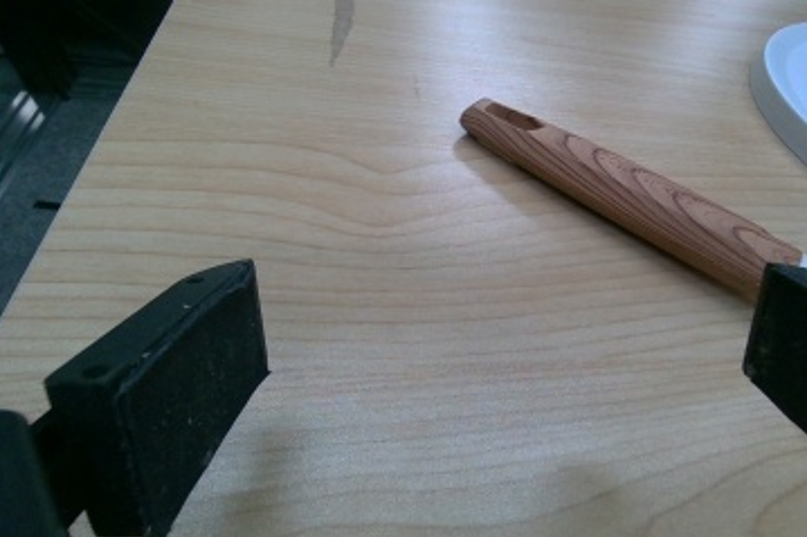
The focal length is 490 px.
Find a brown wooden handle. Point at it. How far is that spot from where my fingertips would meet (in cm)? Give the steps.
Where the fingertips would meet: at (497, 278), depth ≈ 11.2 cm
Brown wooden handle: at (679, 221), depth ≈ 14.8 cm
Forward = object depth − fingertip depth = 14.8 − 11.2 = 3.6 cm
Right of the fingertips ≈ 5.9 cm
Down from the fingertips ≈ -1.7 cm
Distance = √(forward² + right² + down²) = √(3.6² + 5.9² + (-1.7)²) = 7.1 cm
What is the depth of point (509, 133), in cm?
17.0
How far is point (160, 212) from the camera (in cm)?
14.0
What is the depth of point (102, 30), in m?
1.09
